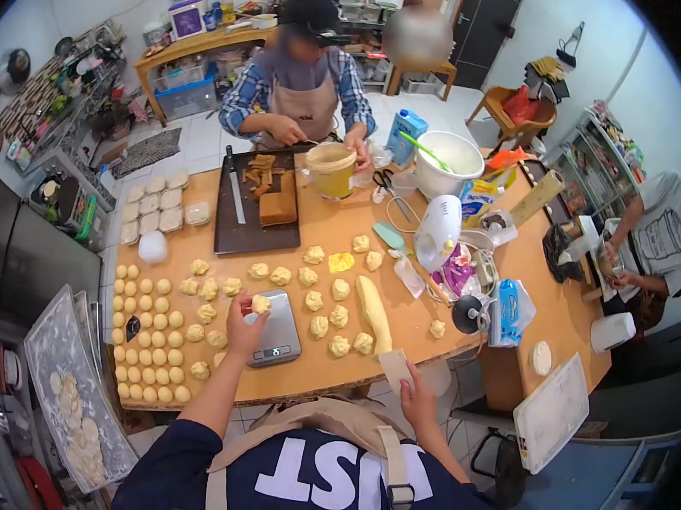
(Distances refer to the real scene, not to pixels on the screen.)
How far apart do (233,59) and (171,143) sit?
88.3cm

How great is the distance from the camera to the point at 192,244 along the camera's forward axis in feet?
2.150

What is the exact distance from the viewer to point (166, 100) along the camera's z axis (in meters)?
1.619

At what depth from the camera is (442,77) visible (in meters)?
2.381

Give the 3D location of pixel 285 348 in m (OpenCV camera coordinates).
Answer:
(-0.124, 0.216, 0.570)

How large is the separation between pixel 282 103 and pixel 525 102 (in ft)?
7.497

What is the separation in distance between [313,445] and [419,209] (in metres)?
0.707

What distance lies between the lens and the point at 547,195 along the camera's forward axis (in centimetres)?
56.8

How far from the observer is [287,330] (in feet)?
1.931

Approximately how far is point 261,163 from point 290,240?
293mm

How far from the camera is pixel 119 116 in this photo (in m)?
1.621

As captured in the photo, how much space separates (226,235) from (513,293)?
82.1 centimetres

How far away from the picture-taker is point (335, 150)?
0.688 m

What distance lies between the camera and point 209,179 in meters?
0.751

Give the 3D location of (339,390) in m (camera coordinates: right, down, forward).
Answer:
(0.003, 0.693, 1.213)

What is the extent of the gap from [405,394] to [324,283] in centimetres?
33.3

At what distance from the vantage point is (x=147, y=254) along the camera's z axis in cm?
58.1

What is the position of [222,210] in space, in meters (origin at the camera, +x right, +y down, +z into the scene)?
(-0.343, -0.133, 0.708)
